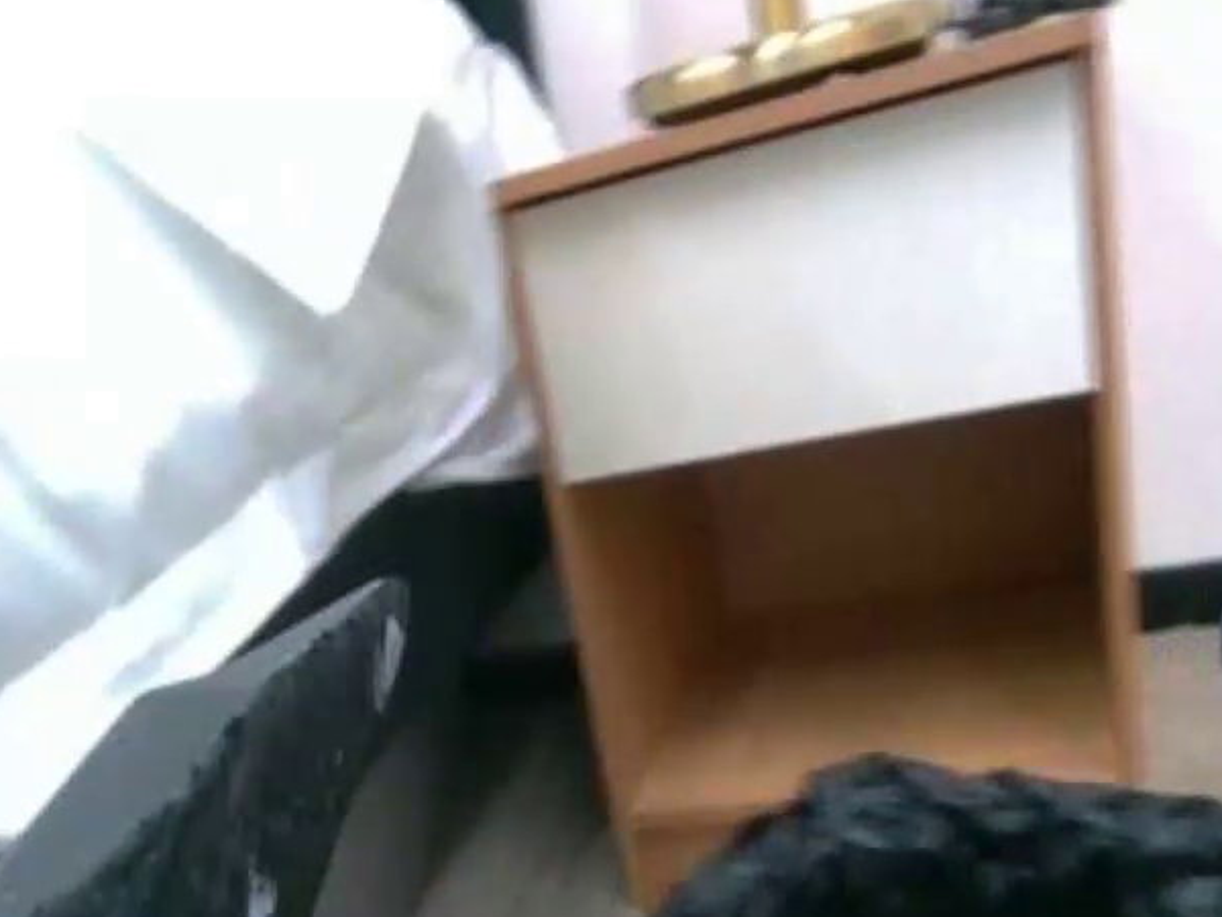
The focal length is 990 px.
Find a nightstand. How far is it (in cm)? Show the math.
Location: (821, 314)
Edge pixels: (552, 526), (1124, 405)
Size in the image = √((1124 − 552)² + (526 − 405)²) = 585 px
Physical size ≈ 39.3 cm
Depth = focal length × physical size ÷ size in the image = 990 × 39.3 ÷ 585 = 66.5 cm
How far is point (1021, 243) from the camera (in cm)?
58.8
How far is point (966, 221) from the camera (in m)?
0.59
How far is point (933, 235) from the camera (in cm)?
59.8
